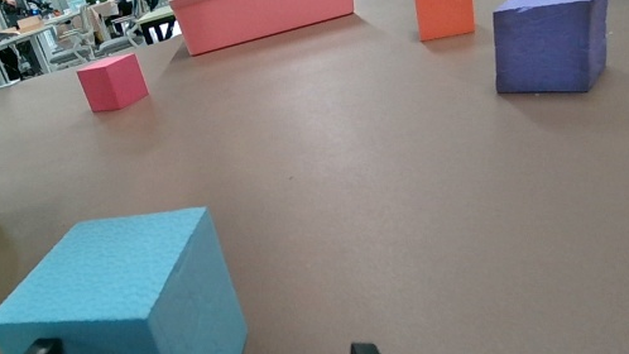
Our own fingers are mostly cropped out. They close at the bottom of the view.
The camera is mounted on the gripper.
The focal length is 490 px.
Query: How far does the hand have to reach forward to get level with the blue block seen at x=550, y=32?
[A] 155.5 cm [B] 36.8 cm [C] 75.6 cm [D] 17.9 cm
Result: [D]
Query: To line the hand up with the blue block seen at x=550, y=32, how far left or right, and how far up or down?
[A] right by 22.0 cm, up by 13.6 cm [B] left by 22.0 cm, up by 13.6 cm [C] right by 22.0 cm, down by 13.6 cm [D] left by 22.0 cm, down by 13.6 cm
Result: [A]
